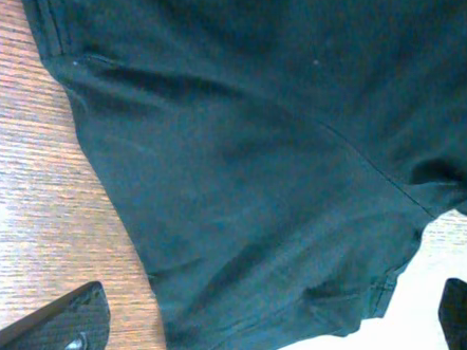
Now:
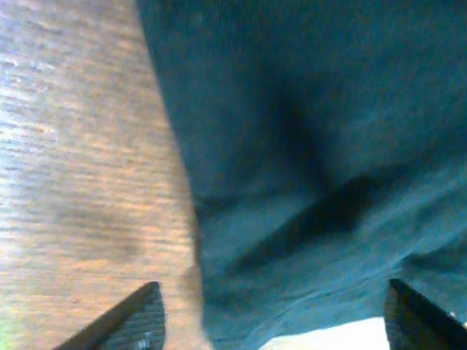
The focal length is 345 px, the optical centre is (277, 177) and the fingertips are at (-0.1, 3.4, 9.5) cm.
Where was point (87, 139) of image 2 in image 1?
[87, 247]
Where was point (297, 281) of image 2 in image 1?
[225, 316]
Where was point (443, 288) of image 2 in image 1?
[332, 308]
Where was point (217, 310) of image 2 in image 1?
[175, 345]
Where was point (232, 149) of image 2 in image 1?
[167, 241]
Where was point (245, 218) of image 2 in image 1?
[183, 280]
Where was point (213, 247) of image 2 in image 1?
[169, 302]
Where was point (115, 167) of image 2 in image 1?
[104, 261]
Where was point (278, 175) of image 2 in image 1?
[199, 250]
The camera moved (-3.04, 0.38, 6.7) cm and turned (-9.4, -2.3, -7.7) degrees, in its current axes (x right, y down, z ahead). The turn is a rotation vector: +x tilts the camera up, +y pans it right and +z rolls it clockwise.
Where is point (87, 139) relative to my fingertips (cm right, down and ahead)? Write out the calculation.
Match in image 1: (87, 247)
Lens distortion: small
Corrected for the turn = (87, 247) rotated by (9.4, 2.3, 7.7) degrees = (103, 165)
Shift in y = 165 − 139 = 26 px
Pixels from centre = 165 − 177 = -12 px
Depth = (focal length × move down − pixels from centre × move ahead) / shift = (345 × 0.38 − (-12) × 6.7) / 26 = (131.1 − (-80.4)) / 26 = 211.5 / 26 = 8.1 cm
Right of the camera = (x − centre x) × depth / focal length = (87 − 277) × 8.1 / 345 = -4.5 cm
Down from the camera = (y − centre y) × depth / focal length = (139 − 177) × 8.1 / 345 = -0.9 cm
From the fingertips = (right, down, depth) − fingertips = (-4.5, -0.9, 8.1) − (-0.1, 3.4, 9.5) = (-4.4, -4.3, -1.4) cm
Would closing now pinch that exact spot? no
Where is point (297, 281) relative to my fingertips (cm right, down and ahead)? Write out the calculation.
Match in image 1: (225, 316)
Lens distortion: small
Corrected for the turn = (225, 316) rotated by (9.4, 2.3, 7.7) degrees = (228, 247)
Shift in x = 228 − 297 = -69 px
Pixels from centre = 228 − 277 = -49 px
Depth = (focal length × move right − pixels from centre × move ahead) / shift = (345 × (-3.04) − (-49) × 6.7) / (-69) = (-1048.8 − (-328.3)) / (-69) = -720.5 / (-69) = 10.4 cm
Right of the camera = (x − centre x) × depth / focal length = (297 − 277) × 10.4 / 345 = 0.6 cm
Down from the camera = (y − centre y) × depth / focal length = (281 − 177) × 10.4 / 345 = 3.1 cm
From the fingertips = (right, down, depth) − fingertips = (0.6, 3.1, 10.4) − (-0.1, 3.4, 9.5) = (0.7, -0.3, 0.9) cm
Would closing now pinch that exact spot? maybe
